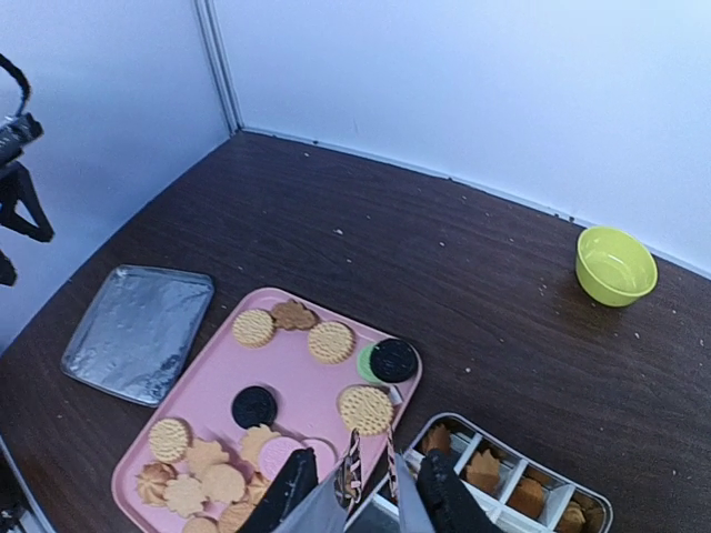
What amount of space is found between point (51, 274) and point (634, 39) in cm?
92.2

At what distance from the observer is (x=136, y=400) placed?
35.4 cm

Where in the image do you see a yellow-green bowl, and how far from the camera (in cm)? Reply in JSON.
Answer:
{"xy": [614, 264], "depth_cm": 42.2}

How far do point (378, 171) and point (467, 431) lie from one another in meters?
0.43

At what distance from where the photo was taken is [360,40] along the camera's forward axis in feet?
1.66

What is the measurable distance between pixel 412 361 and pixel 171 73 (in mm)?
655

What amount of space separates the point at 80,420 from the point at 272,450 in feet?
0.85

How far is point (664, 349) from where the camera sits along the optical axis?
0.35 metres

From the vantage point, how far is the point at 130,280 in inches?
18.63

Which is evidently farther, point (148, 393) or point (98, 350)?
point (98, 350)

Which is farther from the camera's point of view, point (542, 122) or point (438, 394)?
point (542, 122)

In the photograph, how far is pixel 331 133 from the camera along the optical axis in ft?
2.20

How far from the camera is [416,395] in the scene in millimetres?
354

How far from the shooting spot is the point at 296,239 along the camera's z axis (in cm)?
50.9

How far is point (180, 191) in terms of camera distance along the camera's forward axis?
0.61 m

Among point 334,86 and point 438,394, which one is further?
point 334,86

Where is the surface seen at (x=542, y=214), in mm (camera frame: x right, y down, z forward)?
(268, -72, 511)

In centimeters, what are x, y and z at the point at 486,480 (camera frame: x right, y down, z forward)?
(10.6, 18.4, 27.2)
